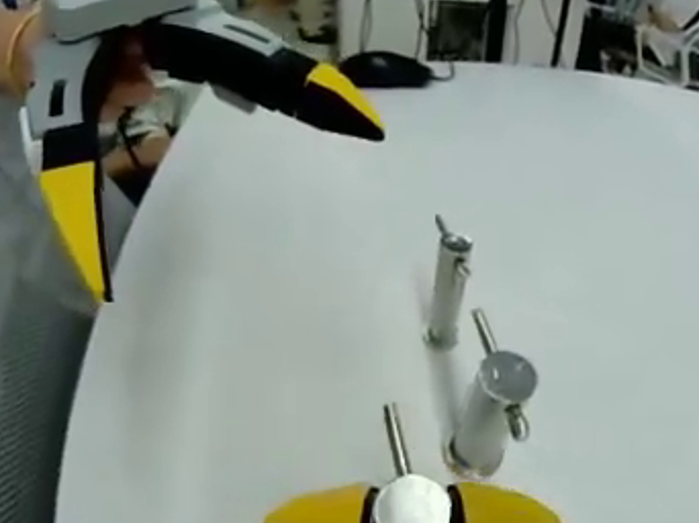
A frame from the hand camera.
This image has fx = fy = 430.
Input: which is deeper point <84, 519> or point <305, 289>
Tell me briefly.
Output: Of point <84, 519> and point <305, 289>, the camera is farther from point <305, 289>.
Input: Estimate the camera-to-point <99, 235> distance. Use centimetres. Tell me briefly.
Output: In camera coordinates, point <99, 235> has a depth of 12.0cm.
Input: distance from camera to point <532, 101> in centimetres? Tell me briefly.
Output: Point <532, 101> is at a depth of 43.5cm.
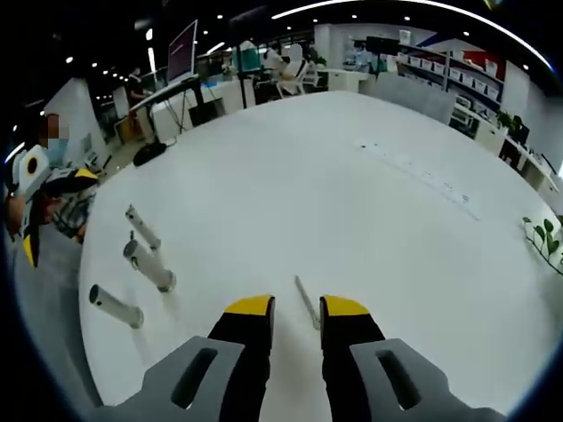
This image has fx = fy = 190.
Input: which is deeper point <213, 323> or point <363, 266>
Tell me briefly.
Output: Of point <213, 323> and point <363, 266>, the camera is farther from point <363, 266>.
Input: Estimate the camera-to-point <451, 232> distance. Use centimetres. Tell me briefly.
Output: In camera coordinates, point <451, 232> has a depth of 16.9cm.
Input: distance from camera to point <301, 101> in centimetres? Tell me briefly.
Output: Point <301, 101> is at a depth of 62.8cm.
